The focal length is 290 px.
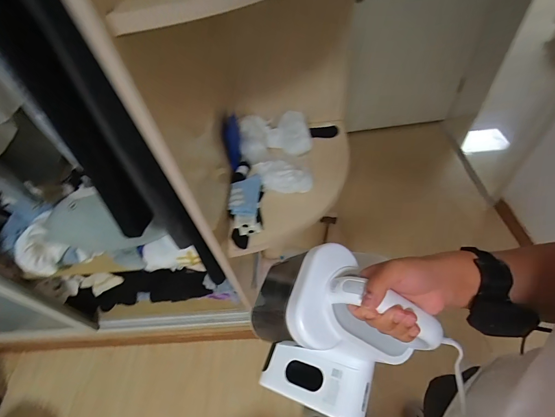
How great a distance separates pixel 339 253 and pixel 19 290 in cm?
116.8

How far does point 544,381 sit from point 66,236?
116.1cm

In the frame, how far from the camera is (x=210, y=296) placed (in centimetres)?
137.7

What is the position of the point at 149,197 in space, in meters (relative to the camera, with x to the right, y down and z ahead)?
(-0.300, -0.025, 0.692)

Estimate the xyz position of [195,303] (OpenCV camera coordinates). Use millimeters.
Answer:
(-391, 449, 1398)

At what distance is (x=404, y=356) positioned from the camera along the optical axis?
1.305 ft

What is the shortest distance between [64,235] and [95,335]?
704mm

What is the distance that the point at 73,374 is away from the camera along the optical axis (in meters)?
1.457

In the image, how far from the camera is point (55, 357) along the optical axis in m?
1.513

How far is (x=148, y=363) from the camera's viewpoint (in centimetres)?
143.9

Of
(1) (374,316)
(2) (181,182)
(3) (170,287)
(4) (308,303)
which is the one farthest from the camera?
(3) (170,287)

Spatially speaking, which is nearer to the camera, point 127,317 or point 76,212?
point 76,212

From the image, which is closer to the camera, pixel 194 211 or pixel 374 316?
pixel 374 316

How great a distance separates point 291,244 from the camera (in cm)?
154.6

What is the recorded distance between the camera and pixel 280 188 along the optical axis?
94.0 centimetres

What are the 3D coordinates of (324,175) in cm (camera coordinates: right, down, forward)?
(16.6, -11.6, 104.1)

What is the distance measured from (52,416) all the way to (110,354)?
315mm

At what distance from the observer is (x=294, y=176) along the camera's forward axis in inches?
36.40

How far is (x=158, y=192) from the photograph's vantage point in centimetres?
69.0

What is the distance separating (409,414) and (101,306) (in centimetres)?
140.9

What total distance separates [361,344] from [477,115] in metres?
2.474

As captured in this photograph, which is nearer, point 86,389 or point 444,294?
point 444,294

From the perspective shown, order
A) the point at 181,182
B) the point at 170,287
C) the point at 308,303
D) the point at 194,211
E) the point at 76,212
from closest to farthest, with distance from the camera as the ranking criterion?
the point at 308,303 → the point at 181,182 → the point at 194,211 → the point at 76,212 → the point at 170,287
